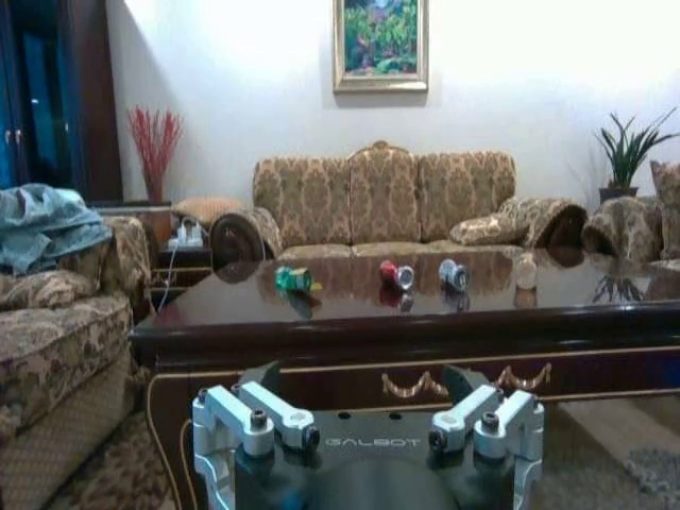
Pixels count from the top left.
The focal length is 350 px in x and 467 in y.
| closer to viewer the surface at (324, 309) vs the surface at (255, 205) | surface at (324, 309) |
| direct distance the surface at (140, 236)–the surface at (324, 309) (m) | 1.11 |
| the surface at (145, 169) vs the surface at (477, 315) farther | surface at (145, 169) |
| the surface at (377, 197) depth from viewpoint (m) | 2.66 |
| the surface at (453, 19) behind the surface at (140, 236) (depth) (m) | 1.29 |
